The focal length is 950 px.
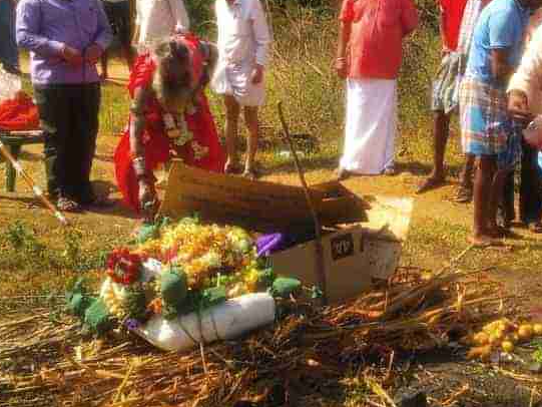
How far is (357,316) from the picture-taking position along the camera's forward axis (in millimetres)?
4552

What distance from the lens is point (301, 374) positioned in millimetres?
4303

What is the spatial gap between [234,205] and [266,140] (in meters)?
5.17

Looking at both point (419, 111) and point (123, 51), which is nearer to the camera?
point (419, 111)

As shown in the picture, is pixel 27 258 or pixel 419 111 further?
pixel 419 111

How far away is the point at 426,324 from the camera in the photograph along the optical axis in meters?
4.67

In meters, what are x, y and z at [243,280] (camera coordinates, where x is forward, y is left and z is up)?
(4.29, 0.12, -0.34)

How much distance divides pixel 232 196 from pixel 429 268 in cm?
190

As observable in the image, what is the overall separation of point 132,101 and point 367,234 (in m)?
1.63

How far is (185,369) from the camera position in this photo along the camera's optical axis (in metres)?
4.05

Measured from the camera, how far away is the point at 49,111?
722cm

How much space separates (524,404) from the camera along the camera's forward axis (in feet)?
14.0

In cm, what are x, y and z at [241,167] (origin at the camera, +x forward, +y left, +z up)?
(886, 27, 33)

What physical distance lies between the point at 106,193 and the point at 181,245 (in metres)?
3.75

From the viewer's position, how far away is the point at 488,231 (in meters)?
6.51

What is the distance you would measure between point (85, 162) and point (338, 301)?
10.8 ft

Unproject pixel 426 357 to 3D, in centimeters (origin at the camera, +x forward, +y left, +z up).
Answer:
(468, -76, -75)

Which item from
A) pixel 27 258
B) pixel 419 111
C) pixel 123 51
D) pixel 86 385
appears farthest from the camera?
pixel 123 51

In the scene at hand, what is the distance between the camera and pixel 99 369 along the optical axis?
4154 millimetres

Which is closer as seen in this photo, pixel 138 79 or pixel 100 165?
pixel 138 79

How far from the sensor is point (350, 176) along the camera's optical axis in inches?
333

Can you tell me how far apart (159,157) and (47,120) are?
6.39 feet

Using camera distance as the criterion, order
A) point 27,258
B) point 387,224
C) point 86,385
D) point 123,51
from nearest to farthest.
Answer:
1. point 86,385
2. point 387,224
3. point 27,258
4. point 123,51
